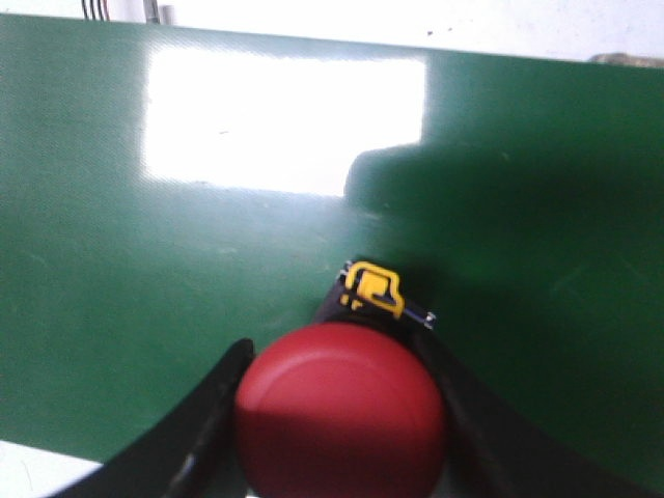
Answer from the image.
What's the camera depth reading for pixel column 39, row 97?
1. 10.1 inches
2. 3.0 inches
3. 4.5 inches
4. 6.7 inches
4
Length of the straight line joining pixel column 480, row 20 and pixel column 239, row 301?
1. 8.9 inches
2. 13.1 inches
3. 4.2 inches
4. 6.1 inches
4
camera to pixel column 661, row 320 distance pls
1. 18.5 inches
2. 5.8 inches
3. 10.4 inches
2
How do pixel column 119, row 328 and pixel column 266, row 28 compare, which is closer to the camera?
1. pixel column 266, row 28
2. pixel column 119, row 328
2
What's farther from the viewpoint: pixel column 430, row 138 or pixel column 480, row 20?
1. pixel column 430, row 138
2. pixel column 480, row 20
2
